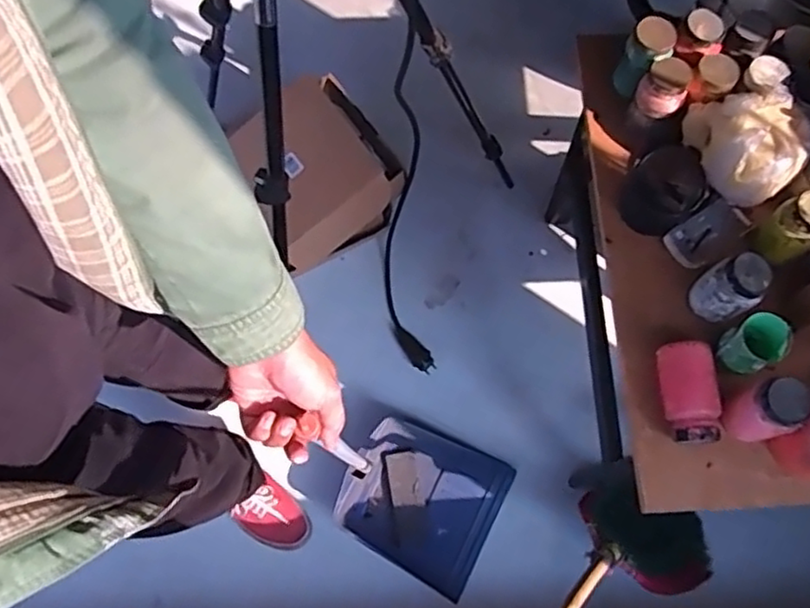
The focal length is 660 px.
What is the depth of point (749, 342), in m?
0.78
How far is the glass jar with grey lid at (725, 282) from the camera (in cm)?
82.4
